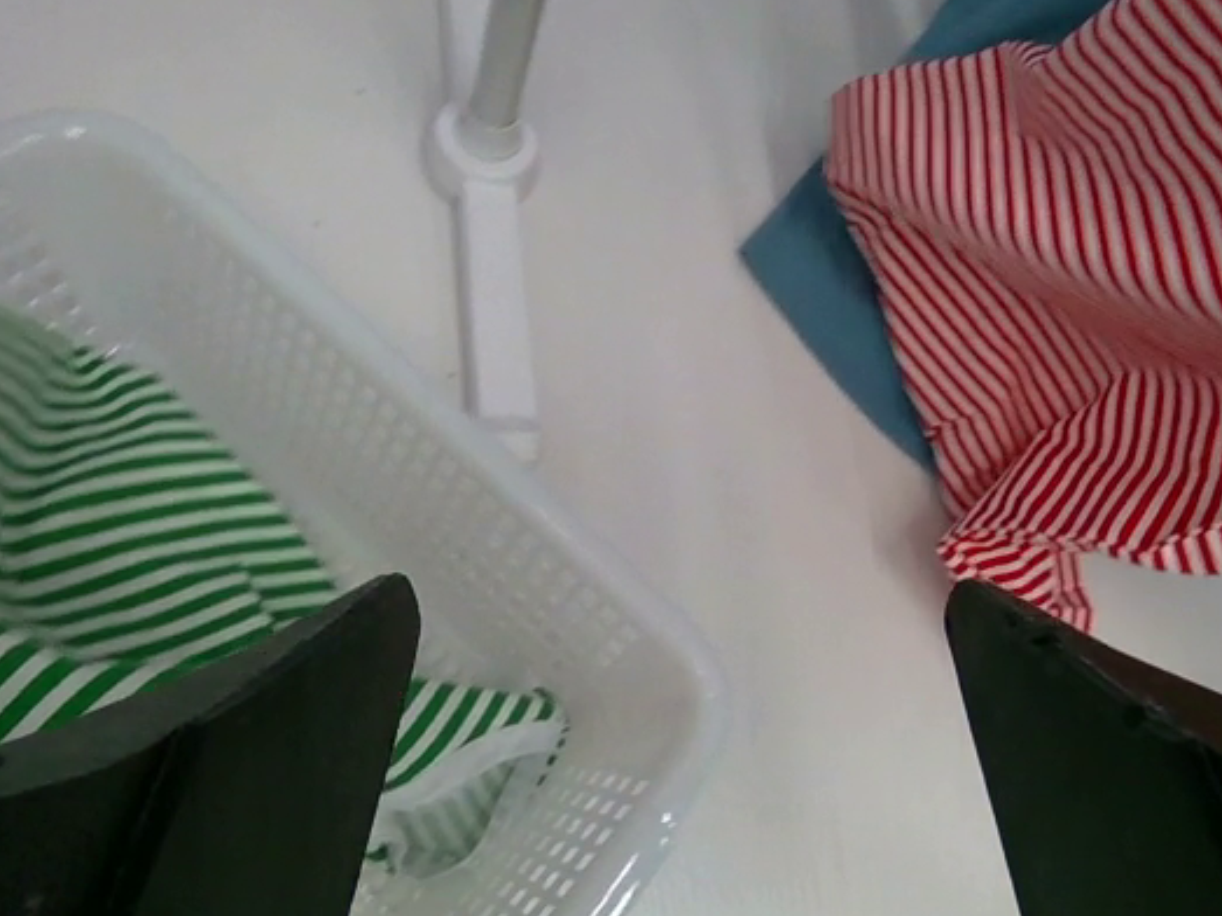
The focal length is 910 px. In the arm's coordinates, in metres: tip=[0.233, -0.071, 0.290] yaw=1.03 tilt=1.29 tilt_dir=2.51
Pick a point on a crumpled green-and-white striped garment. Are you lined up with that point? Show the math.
Crumpled green-and-white striped garment: pixel (89, 540)
Going straight down, the gripper lands at: (505, 750)
Gap right in the picture ≈ -0.149 m
Gap up in the picture ≈ 0.060 m
Picture right, in the arm's axes = (cos(yaw), sin(yaw)) = (cos(1.03), sin(1.03)) = (0.515, 0.857)
Picture up, in the arm's axes = (-sin(yaw), cos(yaw)) = (-0.857, 0.515)
Move = gap right * picture right + gap up * picture up = -0.149 * (0.515, 0.857) + 0.060 * (-0.857, 0.515) = (-0.128, -0.097) m
Goal = tip + move = (0.233, -0.071) + (-0.128, -0.097) = (0.105, -0.168) m
Distance to move = sqrt((-0.128)^2 + (-0.097)^2) = 0.161 m
Lined up (within 0.02 m)? 0.161 >= 0.02, so no
